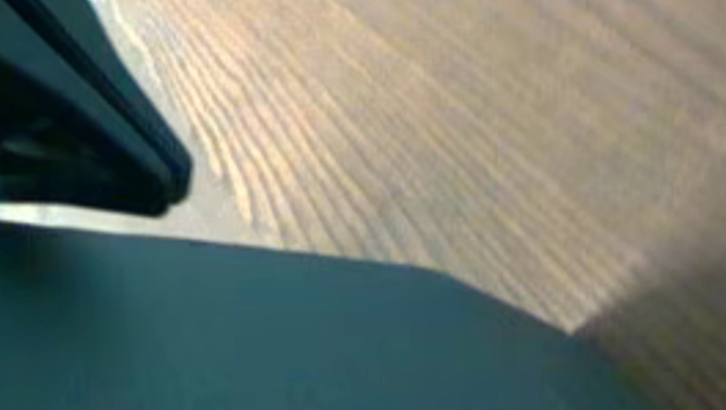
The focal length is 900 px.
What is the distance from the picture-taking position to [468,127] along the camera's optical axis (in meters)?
0.447

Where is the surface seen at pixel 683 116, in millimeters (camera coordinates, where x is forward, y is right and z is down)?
(362, 120, -34)

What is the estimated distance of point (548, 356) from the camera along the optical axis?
331 mm

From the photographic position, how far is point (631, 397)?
33.4 cm

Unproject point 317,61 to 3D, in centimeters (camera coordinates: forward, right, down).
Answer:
(56.9, -3.0, -9.1)

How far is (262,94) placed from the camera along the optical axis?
60.6 cm

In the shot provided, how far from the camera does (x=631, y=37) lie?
394 millimetres

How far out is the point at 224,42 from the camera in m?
0.676

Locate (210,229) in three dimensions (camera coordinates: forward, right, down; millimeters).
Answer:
(598, -104, 17)

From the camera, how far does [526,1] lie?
0.447m

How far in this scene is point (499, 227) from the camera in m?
0.412

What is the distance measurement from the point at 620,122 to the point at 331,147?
0.617ft

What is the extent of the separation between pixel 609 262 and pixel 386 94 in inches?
7.13

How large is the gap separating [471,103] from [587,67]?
0.210 ft

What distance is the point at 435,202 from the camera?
44.8 centimetres
